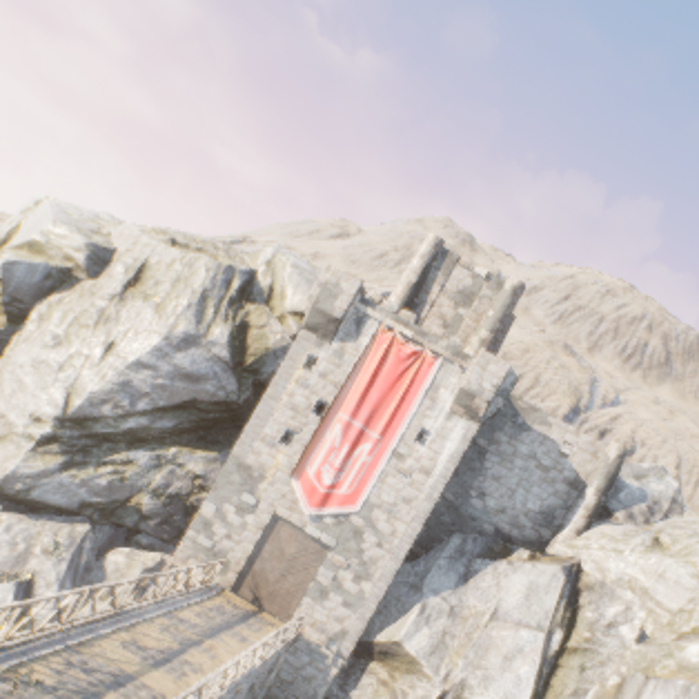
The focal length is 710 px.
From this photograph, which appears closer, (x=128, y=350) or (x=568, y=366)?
(x=128, y=350)

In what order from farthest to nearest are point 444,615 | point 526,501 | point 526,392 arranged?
point 526,392
point 526,501
point 444,615

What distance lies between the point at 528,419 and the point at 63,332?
2234 centimetres

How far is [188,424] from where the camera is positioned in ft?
112

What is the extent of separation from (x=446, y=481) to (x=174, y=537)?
13069 mm

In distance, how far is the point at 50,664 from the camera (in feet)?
54.0

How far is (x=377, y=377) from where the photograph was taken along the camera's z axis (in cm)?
3173

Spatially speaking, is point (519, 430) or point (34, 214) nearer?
point (519, 430)

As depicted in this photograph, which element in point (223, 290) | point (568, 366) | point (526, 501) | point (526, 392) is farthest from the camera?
point (568, 366)

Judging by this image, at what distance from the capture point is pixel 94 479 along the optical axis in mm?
32640

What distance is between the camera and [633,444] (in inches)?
2479

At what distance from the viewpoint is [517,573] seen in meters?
30.0

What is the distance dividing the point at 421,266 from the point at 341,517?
14.1 m

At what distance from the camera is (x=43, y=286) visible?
38.5m

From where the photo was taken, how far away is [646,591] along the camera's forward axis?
27807 mm

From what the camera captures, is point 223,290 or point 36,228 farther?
point 36,228

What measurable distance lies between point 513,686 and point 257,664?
1062cm

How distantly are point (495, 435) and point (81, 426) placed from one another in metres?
18.9

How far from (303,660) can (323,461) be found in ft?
28.7

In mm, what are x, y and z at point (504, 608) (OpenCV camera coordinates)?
(6785, 11299, 28977)

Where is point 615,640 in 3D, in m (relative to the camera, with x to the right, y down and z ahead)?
(11.06, 11.98, 26.89)

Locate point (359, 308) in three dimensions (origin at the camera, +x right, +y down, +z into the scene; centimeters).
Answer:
(62, -154, 3263)

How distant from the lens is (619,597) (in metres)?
28.3
